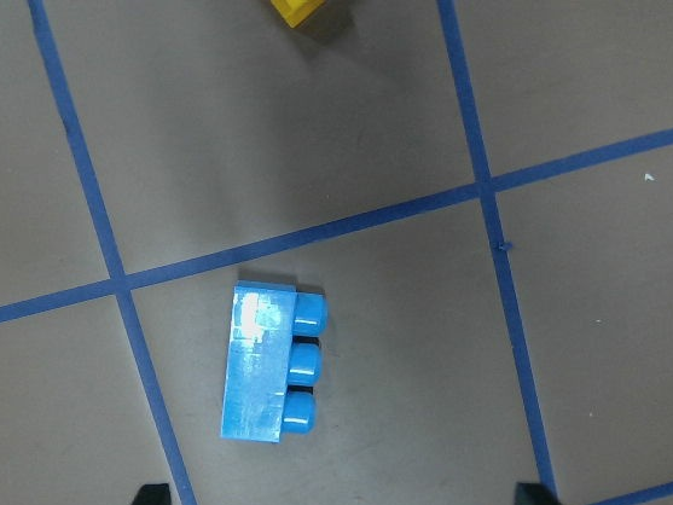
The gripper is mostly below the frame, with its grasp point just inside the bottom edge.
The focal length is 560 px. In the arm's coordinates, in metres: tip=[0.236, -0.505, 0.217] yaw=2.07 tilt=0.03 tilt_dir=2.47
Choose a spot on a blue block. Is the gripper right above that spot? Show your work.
Blue block: at (271, 313)
Where the gripper would land: (316, 356)
Error right in the image ≈ -0.026 m
Error up in the image ≈ 0.029 m
Image right, in the arm's axes = (cos(yaw), sin(yaw)) = (cos(2.07), sin(2.07)) = (-0.479, 0.878)
Image up, in the arm's axes = (-sin(yaw), cos(yaw)) = (-0.878, -0.479)
Move = error right · image right + error up · image up = -0.026 · (-0.479, 0.878) + 0.029 · (-0.878, -0.479) = (-0.013, -0.037) m
Target = tip + move = (0.236, -0.505) + (-0.013, -0.037) = (0.223, -0.542) m
Distance to move = √((-0.013)² + (-0.037)²) = 0.039 m
Lined up (within 0.02 m)? 0.039 ≥ 0.02, so no
